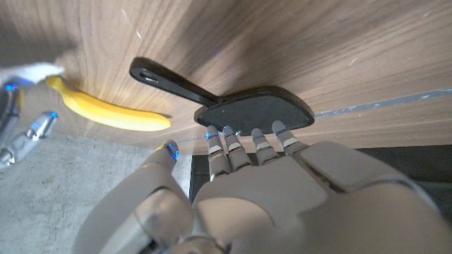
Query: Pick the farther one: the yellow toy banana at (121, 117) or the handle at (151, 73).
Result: The yellow toy banana
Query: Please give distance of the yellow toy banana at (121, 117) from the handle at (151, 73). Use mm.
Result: 168 millimetres
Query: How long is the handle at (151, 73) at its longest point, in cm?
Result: 11.3 centimetres
